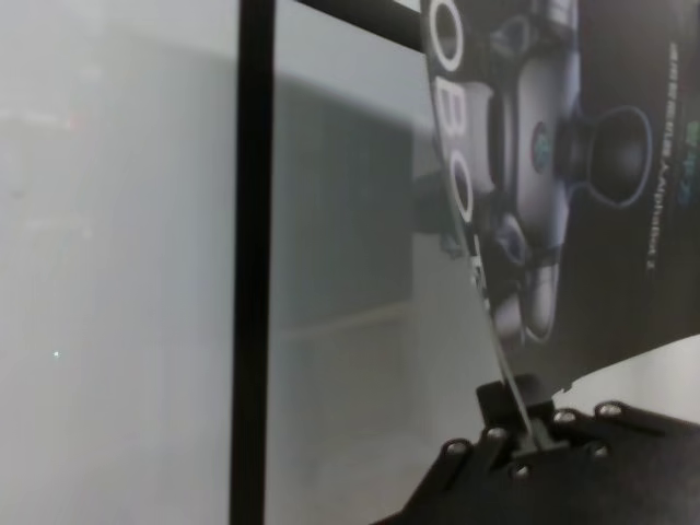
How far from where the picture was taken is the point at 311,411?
0.809 ft

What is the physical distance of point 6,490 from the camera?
0.169 m

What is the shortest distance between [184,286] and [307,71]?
89 millimetres

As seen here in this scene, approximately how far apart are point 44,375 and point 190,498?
0.064 meters

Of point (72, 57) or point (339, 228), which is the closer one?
point (72, 57)

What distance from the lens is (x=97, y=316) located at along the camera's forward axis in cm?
18.2

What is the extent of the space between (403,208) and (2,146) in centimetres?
15.9

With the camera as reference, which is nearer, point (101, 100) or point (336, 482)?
point (101, 100)

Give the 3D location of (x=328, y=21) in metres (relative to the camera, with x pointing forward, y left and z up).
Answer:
(0.238, 0.011, 0.091)

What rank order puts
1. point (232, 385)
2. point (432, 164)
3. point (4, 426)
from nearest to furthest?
point (4, 426)
point (232, 385)
point (432, 164)

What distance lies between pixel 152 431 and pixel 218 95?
10.4 cm

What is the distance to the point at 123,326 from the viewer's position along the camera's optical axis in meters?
0.188

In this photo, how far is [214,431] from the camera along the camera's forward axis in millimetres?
214

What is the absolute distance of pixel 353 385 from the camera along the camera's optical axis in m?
0.264

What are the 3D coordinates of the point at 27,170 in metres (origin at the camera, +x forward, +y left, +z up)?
(0.166, 0.082, 0.026)

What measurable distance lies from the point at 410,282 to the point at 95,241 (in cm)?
14.3

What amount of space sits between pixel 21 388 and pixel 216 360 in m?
0.058

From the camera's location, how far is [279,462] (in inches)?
9.32

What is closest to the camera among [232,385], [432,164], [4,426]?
[4,426]

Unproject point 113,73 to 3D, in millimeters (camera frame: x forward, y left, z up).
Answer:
(177, 65, 54)

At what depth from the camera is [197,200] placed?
202 millimetres

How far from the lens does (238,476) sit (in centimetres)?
22.4
